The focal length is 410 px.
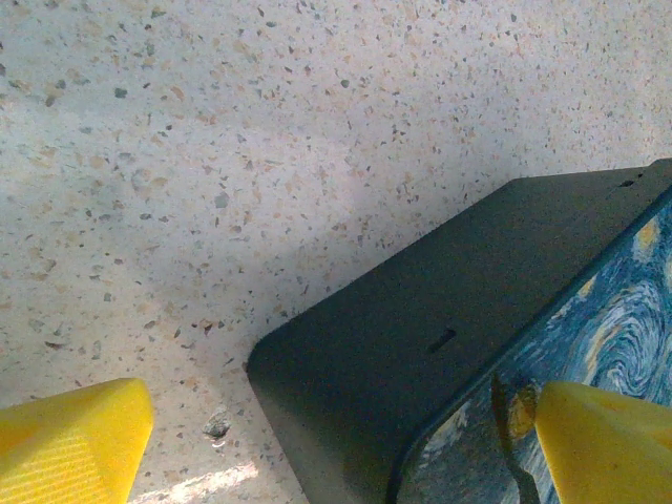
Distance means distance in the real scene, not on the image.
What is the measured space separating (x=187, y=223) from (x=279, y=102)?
1.96 inches

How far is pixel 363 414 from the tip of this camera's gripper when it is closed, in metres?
0.012

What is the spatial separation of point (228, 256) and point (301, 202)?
0.031 meters

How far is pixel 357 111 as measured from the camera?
0.151 metres

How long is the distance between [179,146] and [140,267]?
0.119 ft

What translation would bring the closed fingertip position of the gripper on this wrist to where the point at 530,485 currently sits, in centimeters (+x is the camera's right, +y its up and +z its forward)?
(4.5, -2.1, 0.2)

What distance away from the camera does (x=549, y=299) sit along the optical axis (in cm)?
9.3

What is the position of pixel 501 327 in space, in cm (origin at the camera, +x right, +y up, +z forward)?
(3.7, -1.7, 9.1)

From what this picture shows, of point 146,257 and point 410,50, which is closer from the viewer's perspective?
point 146,257

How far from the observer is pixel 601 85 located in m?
0.248

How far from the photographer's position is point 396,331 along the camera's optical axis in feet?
0.350

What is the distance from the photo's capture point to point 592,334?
10.3 cm

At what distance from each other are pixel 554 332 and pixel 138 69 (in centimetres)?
12.6

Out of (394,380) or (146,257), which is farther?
(146,257)

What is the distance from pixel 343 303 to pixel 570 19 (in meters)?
0.214

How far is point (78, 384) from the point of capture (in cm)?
10.8

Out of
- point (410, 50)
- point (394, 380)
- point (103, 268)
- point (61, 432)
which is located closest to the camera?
point (61, 432)

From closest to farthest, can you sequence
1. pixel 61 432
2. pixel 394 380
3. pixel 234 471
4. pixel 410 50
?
pixel 61 432 → pixel 394 380 → pixel 234 471 → pixel 410 50

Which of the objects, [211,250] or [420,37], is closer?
[211,250]

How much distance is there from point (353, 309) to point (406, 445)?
0.062 meters

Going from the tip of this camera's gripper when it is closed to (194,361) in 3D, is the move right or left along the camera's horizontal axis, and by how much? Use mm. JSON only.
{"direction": "left", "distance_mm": 44}

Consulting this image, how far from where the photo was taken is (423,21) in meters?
0.166

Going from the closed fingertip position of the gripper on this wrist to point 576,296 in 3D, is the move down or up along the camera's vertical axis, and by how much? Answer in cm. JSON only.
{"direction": "up", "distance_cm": 2.4}

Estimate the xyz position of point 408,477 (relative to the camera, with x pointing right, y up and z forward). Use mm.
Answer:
(13, -39, 70)

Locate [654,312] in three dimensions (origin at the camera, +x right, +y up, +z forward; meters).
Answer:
(0.099, -0.019, 0.126)

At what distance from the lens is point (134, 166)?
112 millimetres

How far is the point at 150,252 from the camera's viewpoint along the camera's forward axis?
116mm
